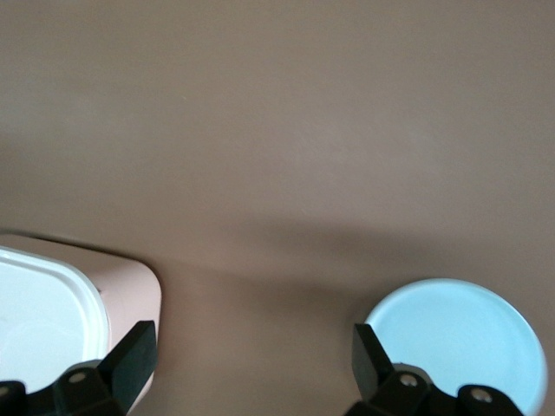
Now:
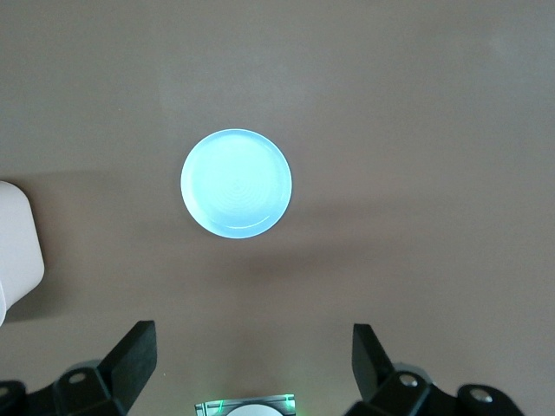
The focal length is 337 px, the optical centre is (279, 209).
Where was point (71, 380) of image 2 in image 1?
on the gripper
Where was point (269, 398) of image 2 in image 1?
out of view
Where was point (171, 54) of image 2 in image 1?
[396, 155]
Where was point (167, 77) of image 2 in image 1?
[381, 184]
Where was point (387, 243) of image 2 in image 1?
out of view
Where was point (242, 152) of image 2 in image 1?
[463, 313]
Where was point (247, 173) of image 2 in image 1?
[461, 346]
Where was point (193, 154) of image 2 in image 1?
[391, 300]
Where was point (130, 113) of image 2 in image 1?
[316, 219]
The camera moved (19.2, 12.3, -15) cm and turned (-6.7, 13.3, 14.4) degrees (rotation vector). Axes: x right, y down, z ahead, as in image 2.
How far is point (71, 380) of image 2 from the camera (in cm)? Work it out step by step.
Match in image 1: it moves with the camera, so can't triangulate
Depth by eye: about 10.0 cm
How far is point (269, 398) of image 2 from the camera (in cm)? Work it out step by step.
Match in image 1: out of view, so can't triangulate
Depth by eye: about 66.9 cm
